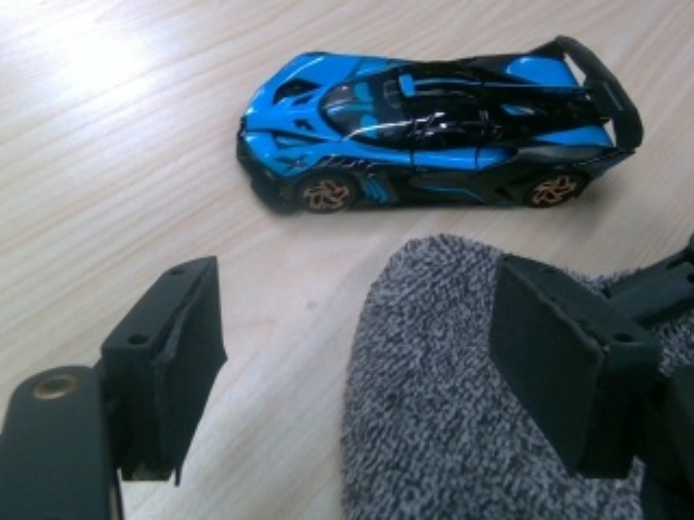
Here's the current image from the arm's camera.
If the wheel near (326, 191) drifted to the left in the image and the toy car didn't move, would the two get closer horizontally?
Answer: No.
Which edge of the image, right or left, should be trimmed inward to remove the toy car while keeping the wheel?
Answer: Right.
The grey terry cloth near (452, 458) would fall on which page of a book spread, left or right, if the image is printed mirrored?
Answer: Left.
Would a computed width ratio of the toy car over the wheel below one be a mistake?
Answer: Yes.
